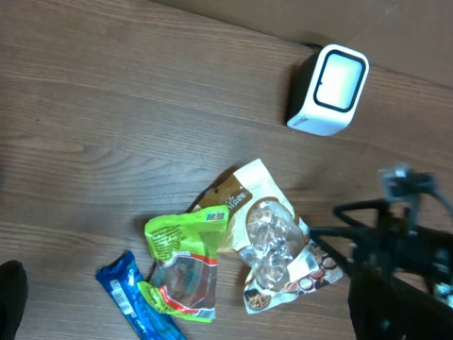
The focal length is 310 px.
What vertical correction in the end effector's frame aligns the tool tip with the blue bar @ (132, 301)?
Down 26 cm
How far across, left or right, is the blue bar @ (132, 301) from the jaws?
Left 7 cm
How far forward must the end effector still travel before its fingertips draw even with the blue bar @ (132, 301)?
22 cm
